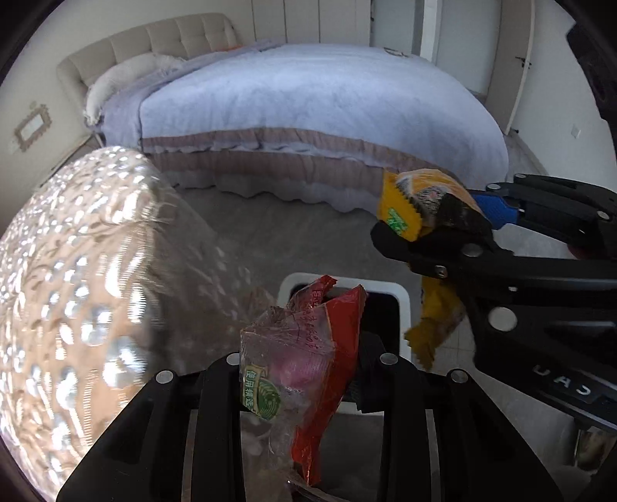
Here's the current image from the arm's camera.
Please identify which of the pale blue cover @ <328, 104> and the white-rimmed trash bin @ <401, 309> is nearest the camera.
the white-rimmed trash bin
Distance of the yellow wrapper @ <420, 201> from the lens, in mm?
71 millimetres
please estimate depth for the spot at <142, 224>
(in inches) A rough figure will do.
5 inches
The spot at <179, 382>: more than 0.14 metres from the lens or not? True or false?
false
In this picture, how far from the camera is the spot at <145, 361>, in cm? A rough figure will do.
7 centimetres
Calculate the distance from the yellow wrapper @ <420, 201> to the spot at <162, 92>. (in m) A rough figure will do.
1.07 metres
